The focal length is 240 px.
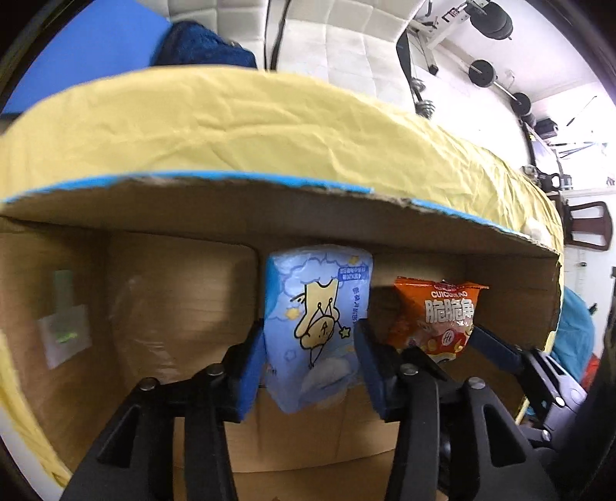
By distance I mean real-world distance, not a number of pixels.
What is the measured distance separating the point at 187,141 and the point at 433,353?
23.5cm

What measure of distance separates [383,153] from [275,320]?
15.2 centimetres

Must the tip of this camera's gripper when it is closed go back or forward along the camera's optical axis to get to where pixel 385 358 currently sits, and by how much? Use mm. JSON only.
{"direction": "back", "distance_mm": 42}

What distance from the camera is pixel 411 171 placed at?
0.178m

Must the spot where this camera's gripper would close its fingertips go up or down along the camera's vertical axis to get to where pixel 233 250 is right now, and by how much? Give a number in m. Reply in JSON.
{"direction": "up", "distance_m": 0.043}

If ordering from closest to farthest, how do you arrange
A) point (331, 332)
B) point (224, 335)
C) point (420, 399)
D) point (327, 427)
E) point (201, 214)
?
point (420, 399) → point (201, 214) → point (331, 332) → point (224, 335) → point (327, 427)

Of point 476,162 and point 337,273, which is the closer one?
point 337,273

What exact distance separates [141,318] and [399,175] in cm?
23.2

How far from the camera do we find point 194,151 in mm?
144

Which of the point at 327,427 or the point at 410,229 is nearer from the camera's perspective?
the point at 410,229

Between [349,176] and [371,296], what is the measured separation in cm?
9.4

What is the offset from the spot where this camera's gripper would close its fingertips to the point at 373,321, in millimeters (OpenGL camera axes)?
(52, -13, -53)

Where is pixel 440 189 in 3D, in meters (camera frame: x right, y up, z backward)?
(0.122, 0.068, -0.189)

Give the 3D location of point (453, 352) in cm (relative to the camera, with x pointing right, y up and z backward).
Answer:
(10.6, -6.5, -14.1)

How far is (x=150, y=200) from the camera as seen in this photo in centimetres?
6.1

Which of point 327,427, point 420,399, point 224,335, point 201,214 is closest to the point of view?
point 420,399

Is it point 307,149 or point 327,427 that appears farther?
point 327,427

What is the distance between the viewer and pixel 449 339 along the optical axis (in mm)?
138

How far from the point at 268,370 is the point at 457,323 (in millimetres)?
130

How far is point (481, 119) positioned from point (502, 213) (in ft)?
5.988

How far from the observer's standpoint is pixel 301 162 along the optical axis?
6.27 inches

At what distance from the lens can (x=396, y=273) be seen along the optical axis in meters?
0.186

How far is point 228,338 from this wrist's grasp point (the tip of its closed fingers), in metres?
0.068

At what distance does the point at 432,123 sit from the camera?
0.638 ft

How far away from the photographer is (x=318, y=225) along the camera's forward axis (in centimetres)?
10.5

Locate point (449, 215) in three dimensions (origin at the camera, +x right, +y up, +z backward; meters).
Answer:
(0.045, 0.015, -0.066)

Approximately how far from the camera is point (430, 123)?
19.3 cm
